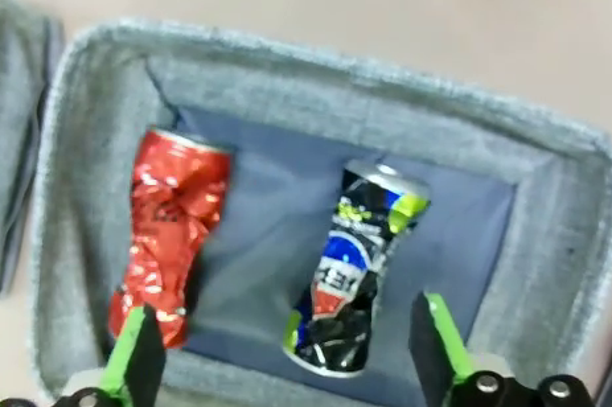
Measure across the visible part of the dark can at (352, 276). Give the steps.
Actual size ≈ 11.3 cm
Opposite edges: (317, 373), (392, 170)
Size in pixels = sqrt((392 - 317)^2 + (373 - 170)^2) = 216 px
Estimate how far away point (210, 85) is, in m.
0.280
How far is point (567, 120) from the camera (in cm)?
18.1
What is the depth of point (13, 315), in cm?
34.1
